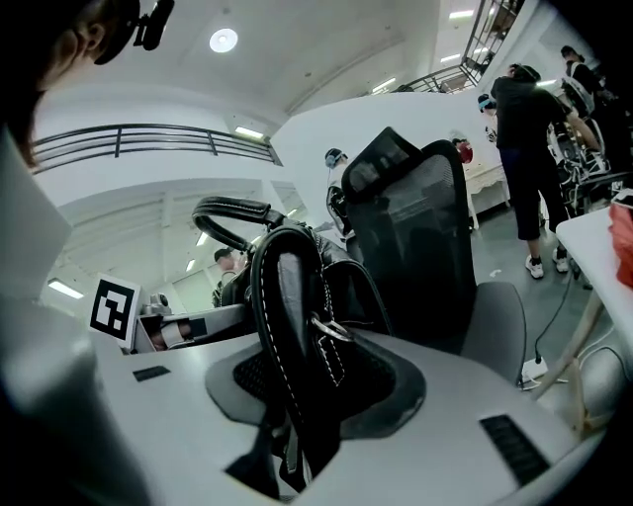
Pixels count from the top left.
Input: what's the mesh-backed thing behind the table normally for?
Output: It's an office chair, used for sitting at a desk or table.
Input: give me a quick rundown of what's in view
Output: A black bag with pale stitching sits on a light tabletop, with a black mesh-backed office chair just behind it. A black and white square marker is off to the left. Several people are around the room in the background, and there's an upper level with dark railings.
Input: Let me know the depth of the thick stitched handle strap at (281, 325). Give it in feet.
Output: 0.3
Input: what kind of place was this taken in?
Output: a large indoor workspace with white walls
